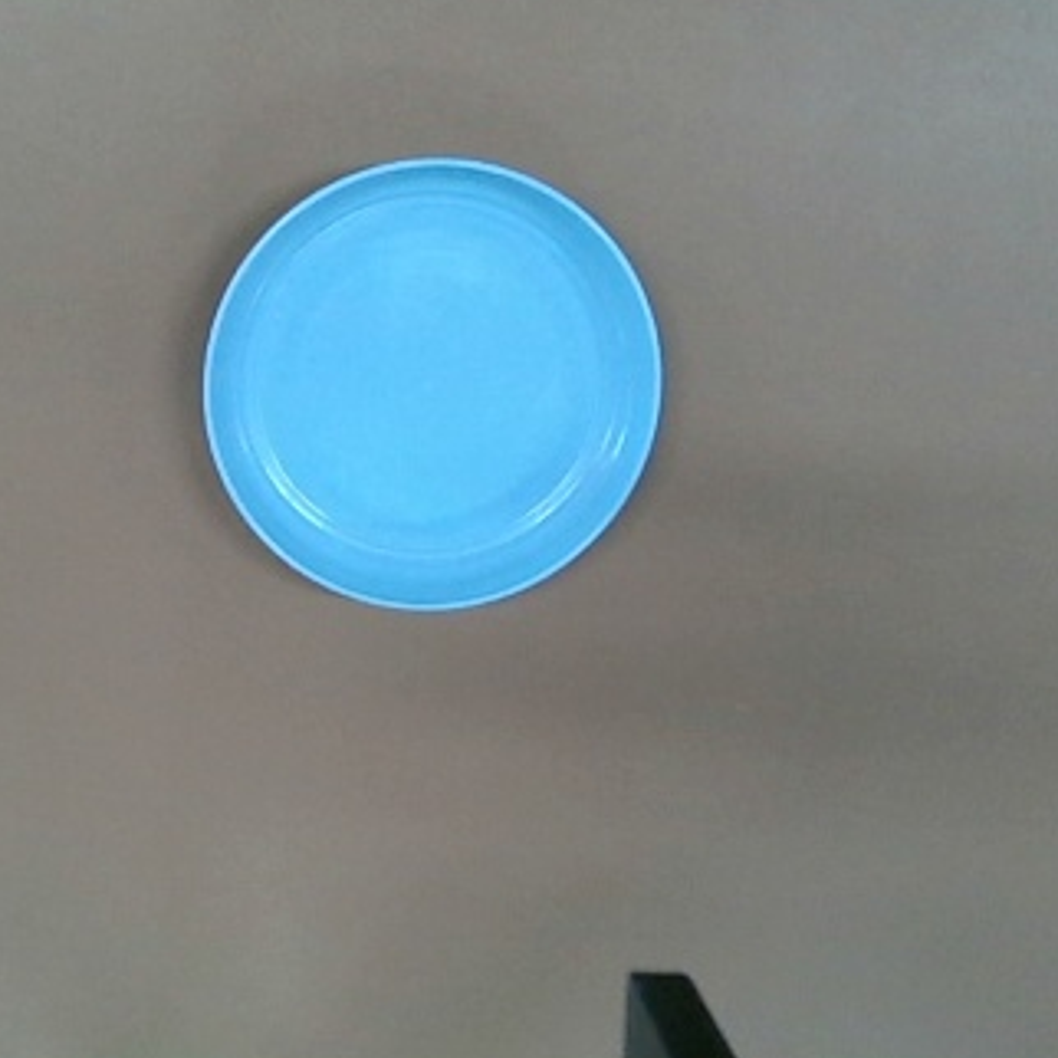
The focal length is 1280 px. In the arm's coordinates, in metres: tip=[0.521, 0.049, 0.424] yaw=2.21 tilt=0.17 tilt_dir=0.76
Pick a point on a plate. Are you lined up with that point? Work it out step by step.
Plate: pixel (432, 372)
Where the gripper would land: (295, 400)
Gap right in the image ≈ 0.061 m
Gap up in the image ≈ 0.011 m
Image right, in the arm's axes = (cos(yaw), sin(yaw)) = (cos(2.21), sin(2.21)) = (-0.597, 0.803)
Image up, in the arm's axes = (-sin(yaw), cos(yaw)) = (-0.803, -0.597)
Move = gap right × image right + gap up × image up = 0.061 × (-0.597, 0.803) + 0.011 × (-0.803, -0.597) = (-0.045, 0.042) m
New position = tip + move = (0.521, 0.049) + (-0.045, 0.042) = (0.476, 0.091) m
Distance to move = √((-0.045)² + 0.042²) = 0.062 m
Lined up (within 0.02 m)? 0.062 ≥ 0.02, so no
